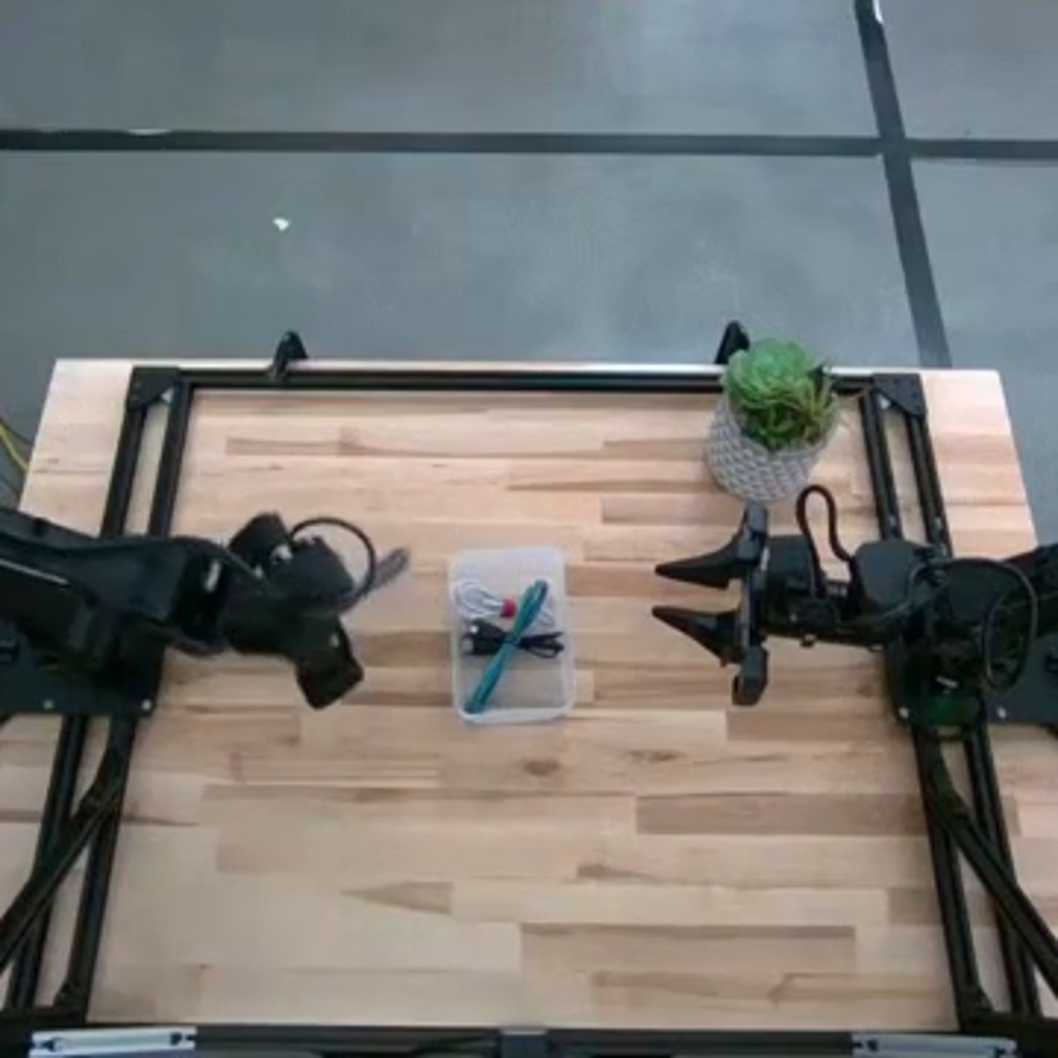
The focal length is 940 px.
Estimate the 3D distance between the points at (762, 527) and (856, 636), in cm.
12.3
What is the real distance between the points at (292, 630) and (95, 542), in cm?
16.5
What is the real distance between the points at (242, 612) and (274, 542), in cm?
15.6
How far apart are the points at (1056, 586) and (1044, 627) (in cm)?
11.9
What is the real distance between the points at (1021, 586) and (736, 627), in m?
0.237
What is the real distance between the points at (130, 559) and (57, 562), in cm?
5.1
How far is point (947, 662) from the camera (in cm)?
91.8
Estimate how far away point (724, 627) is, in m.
0.791
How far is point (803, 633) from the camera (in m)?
0.809
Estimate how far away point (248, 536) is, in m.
0.891
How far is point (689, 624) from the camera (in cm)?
81.8
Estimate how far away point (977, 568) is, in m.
0.795
